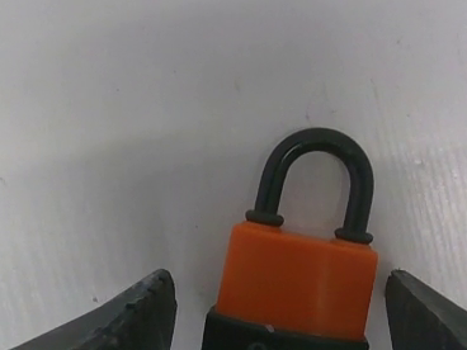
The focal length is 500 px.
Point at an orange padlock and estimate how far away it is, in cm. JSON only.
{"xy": [286, 325], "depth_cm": 13.2}
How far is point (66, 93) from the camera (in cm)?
14.8
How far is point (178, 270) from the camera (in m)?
0.153
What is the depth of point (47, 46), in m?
0.146
